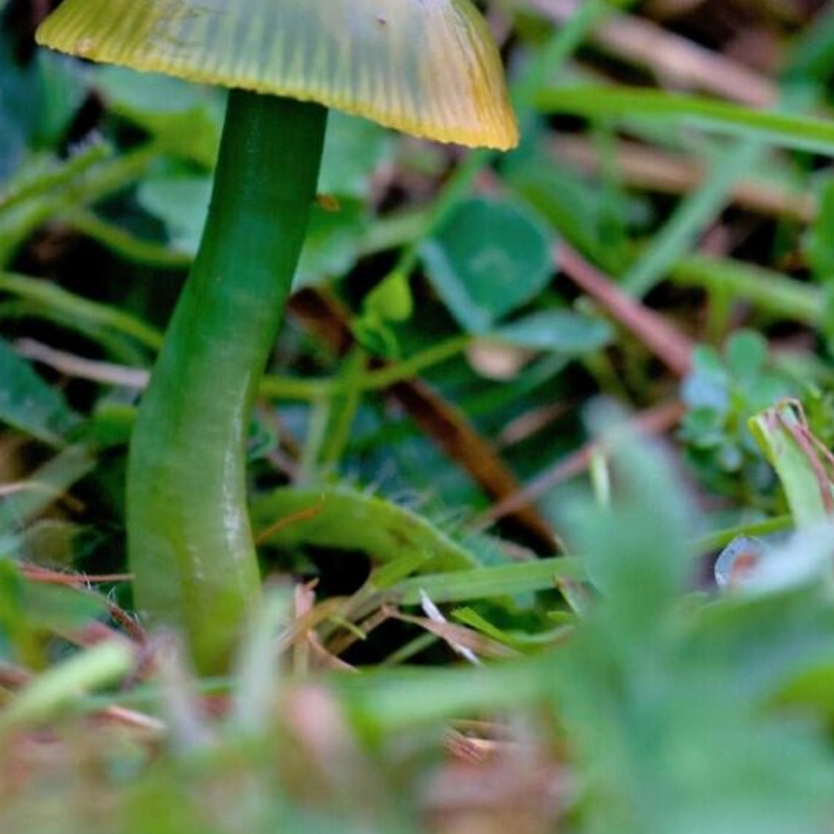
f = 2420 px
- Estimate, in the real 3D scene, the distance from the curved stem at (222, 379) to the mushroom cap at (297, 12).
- 2.6 cm
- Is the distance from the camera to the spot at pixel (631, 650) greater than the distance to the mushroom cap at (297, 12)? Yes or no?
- no
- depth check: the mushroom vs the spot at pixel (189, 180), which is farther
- the spot at pixel (189, 180)
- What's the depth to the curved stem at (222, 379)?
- 14.4 cm
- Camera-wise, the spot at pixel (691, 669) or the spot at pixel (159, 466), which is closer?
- the spot at pixel (691, 669)
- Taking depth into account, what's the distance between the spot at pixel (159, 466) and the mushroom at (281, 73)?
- 2.9 cm
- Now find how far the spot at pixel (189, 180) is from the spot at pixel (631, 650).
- 7.5 cm
